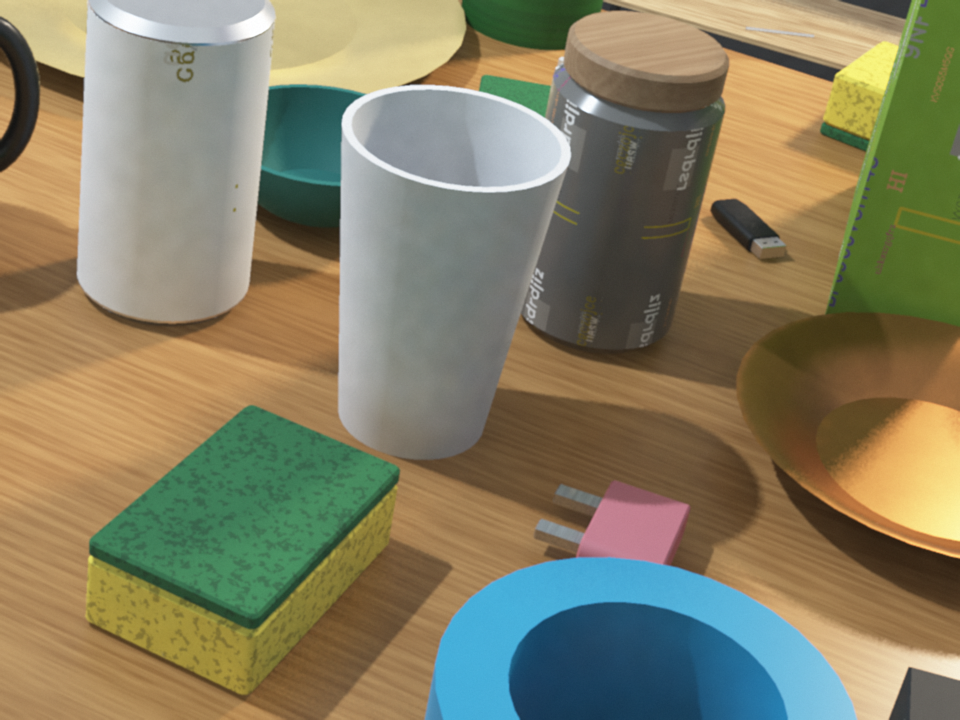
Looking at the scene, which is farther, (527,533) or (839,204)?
(839,204)

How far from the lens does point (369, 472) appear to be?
0.571 m

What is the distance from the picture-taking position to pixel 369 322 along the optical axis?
0.607 m

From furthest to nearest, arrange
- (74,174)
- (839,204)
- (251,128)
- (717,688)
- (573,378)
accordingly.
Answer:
1. (839,204)
2. (74,174)
3. (573,378)
4. (251,128)
5. (717,688)

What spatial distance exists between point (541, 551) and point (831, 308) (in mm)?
210

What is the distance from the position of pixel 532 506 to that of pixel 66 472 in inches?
6.22

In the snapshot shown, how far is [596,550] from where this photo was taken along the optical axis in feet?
1.919

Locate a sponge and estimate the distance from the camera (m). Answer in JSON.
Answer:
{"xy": [241, 547], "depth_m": 0.531}

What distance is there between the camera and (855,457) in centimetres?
67.2

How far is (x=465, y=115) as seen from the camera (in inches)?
24.79

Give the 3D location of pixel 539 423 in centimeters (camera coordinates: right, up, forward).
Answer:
(2.2, -2.3, 66.6)

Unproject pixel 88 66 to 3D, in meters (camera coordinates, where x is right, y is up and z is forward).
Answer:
(-0.139, 0.104, 0.640)

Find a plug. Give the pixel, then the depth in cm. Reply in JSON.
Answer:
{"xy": [748, 228], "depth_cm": 80.5}

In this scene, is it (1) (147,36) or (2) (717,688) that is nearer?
(2) (717,688)

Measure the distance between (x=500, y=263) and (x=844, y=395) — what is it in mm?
185

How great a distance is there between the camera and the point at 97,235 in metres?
0.665

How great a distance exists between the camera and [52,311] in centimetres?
67.8

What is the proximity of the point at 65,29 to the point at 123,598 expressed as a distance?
1.398ft

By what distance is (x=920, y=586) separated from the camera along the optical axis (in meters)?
0.619
